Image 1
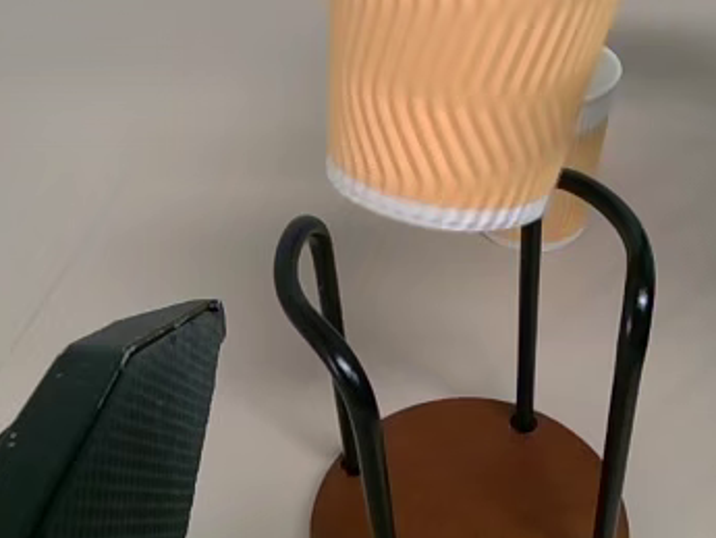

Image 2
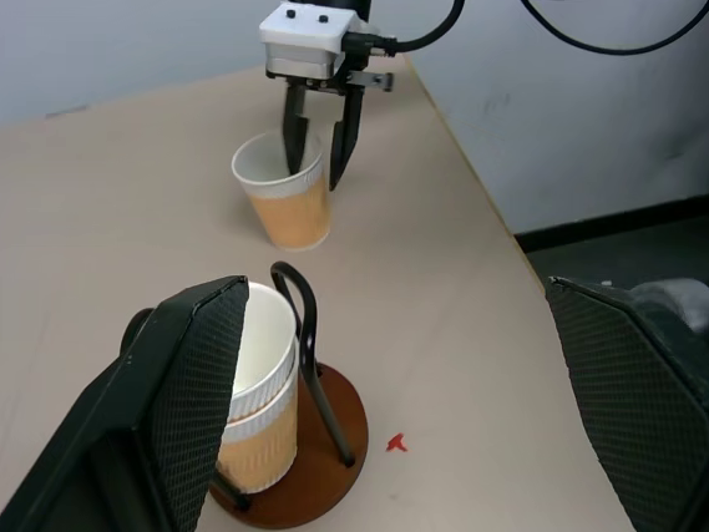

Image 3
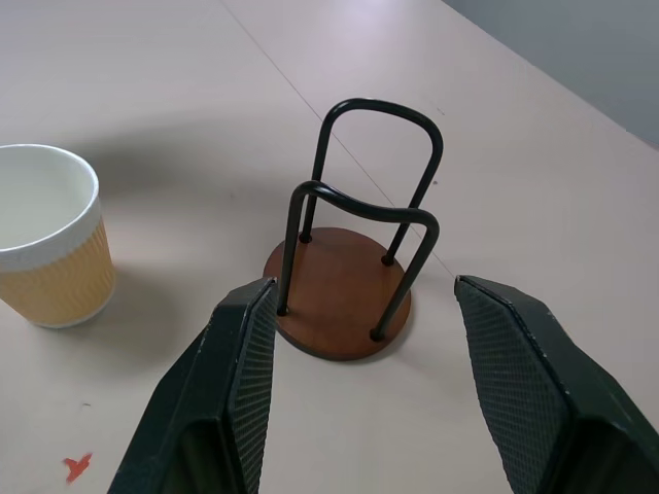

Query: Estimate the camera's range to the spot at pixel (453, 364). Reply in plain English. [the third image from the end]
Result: From the lens, the spot at pixel (453, 364) is about 33.0 centimeters away.
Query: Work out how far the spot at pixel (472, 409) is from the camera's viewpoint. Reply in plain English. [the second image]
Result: Judging by eye, the spot at pixel (472, 409) is 30.6 centimeters from the camera.
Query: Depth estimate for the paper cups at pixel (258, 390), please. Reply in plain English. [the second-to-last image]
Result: The paper cups at pixel (258, 390) appear at a camera distance of 20.4 centimeters.
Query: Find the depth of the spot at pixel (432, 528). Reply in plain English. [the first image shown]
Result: From where the picture was taken, the spot at pixel (432, 528) is about 26.5 centimeters away.
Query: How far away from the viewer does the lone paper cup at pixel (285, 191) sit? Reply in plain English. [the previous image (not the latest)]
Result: From where the picture was taken, the lone paper cup at pixel (285, 191) is about 36.3 centimeters away.
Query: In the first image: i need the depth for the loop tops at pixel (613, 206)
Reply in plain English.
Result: The loop tops at pixel (613, 206) are at a depth of 20.8 centimeters.
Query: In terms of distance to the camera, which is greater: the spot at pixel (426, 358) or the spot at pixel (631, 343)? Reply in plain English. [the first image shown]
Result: Of the spot at pixel (426, 358) and the spot at pixel (631, 343), the camera is farther from the spot at pixel (426, 358).
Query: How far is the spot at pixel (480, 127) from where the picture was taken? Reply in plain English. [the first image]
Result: The picture puts the spot at pixel (480, 127) at a depth of 17.8 centimeters.
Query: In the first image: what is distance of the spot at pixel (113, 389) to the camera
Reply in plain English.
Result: The spot at pixel (113, 389) has a depth from the camera of 7.4 centimeters.
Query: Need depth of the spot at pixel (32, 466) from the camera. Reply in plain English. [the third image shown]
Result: The distance between the lens and the spot at pixel (32, 466) is 19.5 centimeters.
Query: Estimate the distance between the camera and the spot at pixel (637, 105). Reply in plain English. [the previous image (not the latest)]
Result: The distance between the lens and the spot at pixel (637, 105) is 94.5 centimeters.
